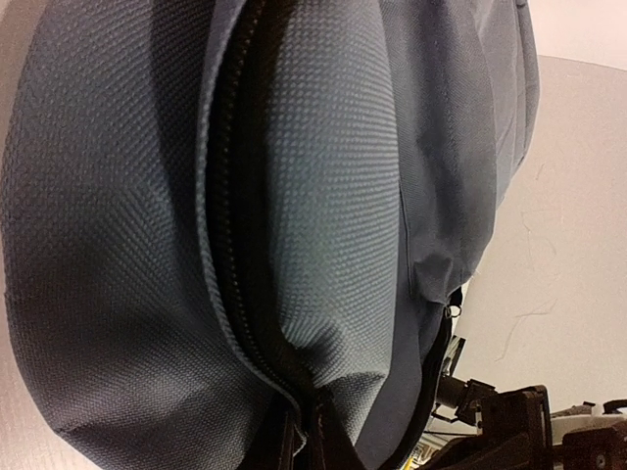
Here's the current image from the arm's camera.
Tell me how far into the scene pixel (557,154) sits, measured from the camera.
approximately 0.610 m
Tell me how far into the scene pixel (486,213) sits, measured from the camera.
approximately 0.184 m
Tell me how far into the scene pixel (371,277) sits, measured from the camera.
approximately 0.081 m
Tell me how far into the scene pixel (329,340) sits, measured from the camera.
approximately 0.079 m
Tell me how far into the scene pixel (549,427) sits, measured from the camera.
approximately 0.145 m
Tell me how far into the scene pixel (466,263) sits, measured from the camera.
approximately 0.208 m
